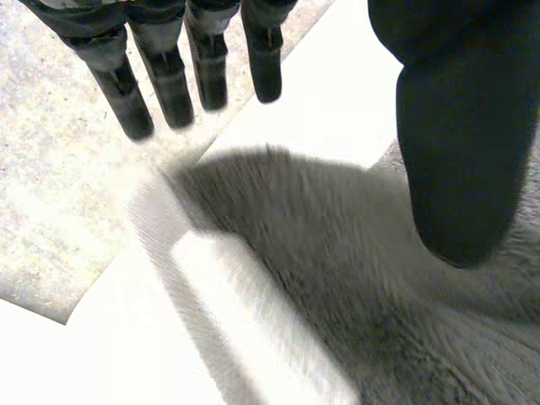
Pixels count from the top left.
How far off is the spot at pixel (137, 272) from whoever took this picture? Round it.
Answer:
45 centimetres
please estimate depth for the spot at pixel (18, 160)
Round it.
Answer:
47 centimetres
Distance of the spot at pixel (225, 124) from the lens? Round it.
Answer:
57 centimetres
